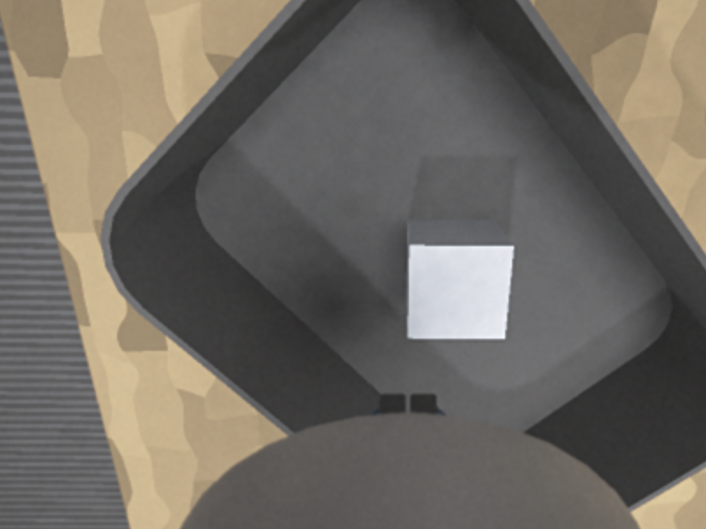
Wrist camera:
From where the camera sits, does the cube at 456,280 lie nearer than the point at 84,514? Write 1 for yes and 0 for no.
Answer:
1
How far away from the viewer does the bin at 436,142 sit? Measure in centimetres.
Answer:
24.2 cm
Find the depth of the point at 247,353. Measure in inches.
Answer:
8.7 in
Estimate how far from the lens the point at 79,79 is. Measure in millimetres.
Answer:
250 mm
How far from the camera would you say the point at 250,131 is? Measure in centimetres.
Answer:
24.8 cm
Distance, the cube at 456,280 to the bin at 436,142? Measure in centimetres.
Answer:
6.9 cm
